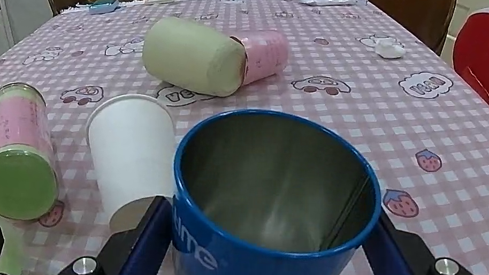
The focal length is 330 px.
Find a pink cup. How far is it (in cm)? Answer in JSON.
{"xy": [266, 47], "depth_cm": 36.8}
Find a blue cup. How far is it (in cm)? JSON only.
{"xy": [275, 204], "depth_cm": 14.2}
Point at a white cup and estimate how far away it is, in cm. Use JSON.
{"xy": [130, 129], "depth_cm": 20.4}
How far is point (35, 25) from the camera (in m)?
1.252
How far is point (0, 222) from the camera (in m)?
0.149
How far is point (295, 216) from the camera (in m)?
0.139
